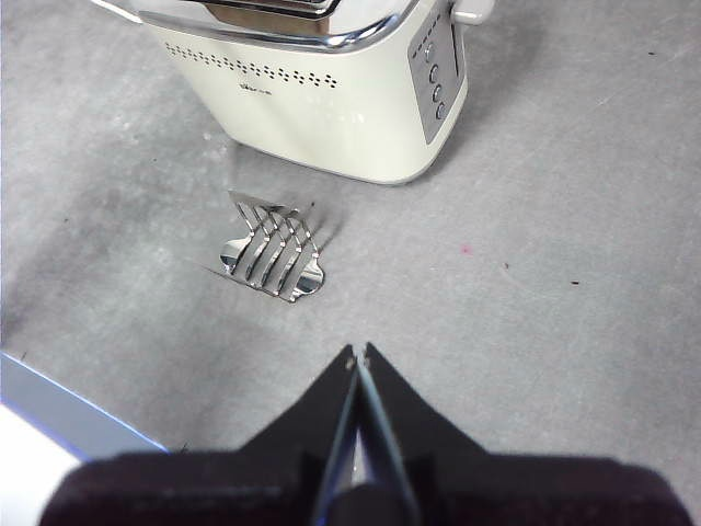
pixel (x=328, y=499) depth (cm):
7.7
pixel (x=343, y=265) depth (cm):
45.4
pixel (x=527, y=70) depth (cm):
49.3
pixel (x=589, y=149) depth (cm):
43.8
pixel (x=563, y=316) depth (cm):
38.4
